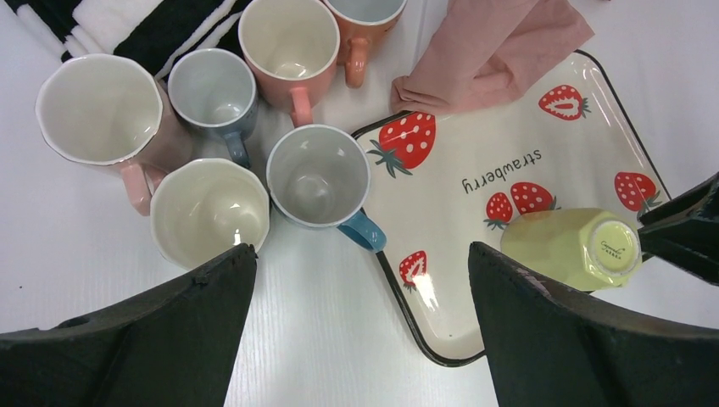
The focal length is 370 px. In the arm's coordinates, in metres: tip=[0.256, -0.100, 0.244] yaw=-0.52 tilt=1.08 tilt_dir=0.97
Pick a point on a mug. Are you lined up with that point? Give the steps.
Mug: at (318, 164)
Where the gripper would land, going straight down: (328, 264)
Error right in the image ~ -0.013 m
Error up in the image ~ 0.096 m
Image right, in the arm's axes = (cos(yaw), sin(yaw)) = (cos(-0.52), sin(-0.52)) = (0.868, -0.497)
Image up, in the arm's axes = (-sin(yaw), cos(yaw)) = (0.497, 0.868)
Move = error right * image right + error up * image up = -0.013 * (0.868, -0.497) + 0.096 * (0.497, 0.868) = (0.036, 0.090) m
New position = tip + move = (0.256, -0.100) + (0.036, 0.090) = (0.292, -0.010) m
Length of the move = sqrt(0.036**2 + 0.090**2) = 0.097 m
Lined up (within 0.02 m)? 0.097 >= 0.02, so no
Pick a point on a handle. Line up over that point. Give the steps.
Handle: at (360, 229)
Where the gripper would land, going straight down: (328, 264)
Error right in the image ~ 0.022 m
Error up in the image ~ 0.026 m
Image right, in the arm's axes = (cos(yaw), sin(yaw)) = (cos(-0.52), sin(-0.52)) = (0.868, -0.497)
Image up, in the arm's axes = (-sin(yaw), cos(yaw)) = (0.497, 0.868)
Move = error right * image right + error up * image up = 0.022 * (0.868, -0.497) + 0.026 * (0.497, 0.868) = (0.032, 0.012) m
New position = tip + move = (0.256, -0.100) + (0.032, 0.012) = (0.288, -0.088) m
Length of the move = sqrt(0.032**2 + 0.012**2) = 0.034 m
Lined up to begin with (within 0.02 m)? 0.034 >= 0.02, so no
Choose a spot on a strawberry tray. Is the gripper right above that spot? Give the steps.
Strawberry tray: at (543, 153)
Where the gripper would land, going straight down: (328, 264)
Error right in the image ~ 0.250 m
Error up in the image ~ 0.128 m
Image right, in the arm's axes = (cos(yaw), sin(yaw)) = (cos(-0.52), sin(-0.52)) = (0.868, -0.497)
Image up, in the arm's axes = (-sin(yaw), cos(yaw)) = (0.497, 0.868)
Move = error right * image right + error up * image up = 0.250 * (0.868, -0.497) + 0.128 * (0.497, 0.868) = (0.281, -0.013) m
New position = tip + move = (0.256, -0.100) + (0.281, -0.013) = (0.537, -0.113) m
Length of the move = sqrt(0.281**2 + (-0.013)**2) = 0.281 m
Lined up (within 0.02 m)? 0.281 >= 0.02, so no
